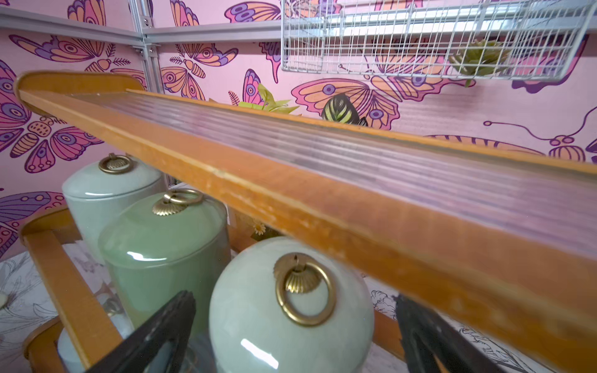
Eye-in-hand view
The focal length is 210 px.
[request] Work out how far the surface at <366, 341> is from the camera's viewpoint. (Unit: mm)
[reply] 84
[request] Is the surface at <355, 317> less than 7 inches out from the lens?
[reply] Yep.
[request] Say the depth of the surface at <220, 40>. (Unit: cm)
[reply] 46.3
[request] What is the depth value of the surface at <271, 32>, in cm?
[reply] 41.3
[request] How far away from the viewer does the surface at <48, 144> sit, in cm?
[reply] 47.1
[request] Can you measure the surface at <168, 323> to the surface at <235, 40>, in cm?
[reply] 50.9
